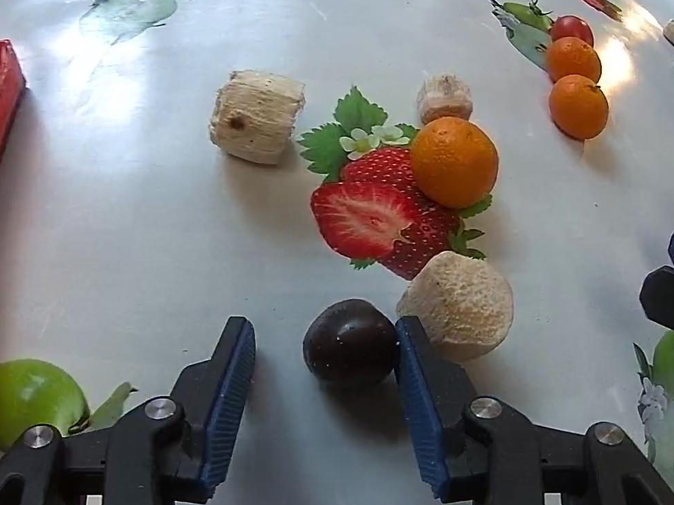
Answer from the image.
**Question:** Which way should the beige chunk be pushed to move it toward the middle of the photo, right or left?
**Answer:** left

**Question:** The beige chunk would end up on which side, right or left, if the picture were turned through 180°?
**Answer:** left

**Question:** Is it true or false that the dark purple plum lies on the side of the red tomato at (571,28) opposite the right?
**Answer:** true

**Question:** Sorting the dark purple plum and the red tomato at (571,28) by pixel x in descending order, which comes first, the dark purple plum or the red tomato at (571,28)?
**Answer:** the red tomato

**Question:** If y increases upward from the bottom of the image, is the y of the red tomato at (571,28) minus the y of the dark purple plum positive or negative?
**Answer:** positive

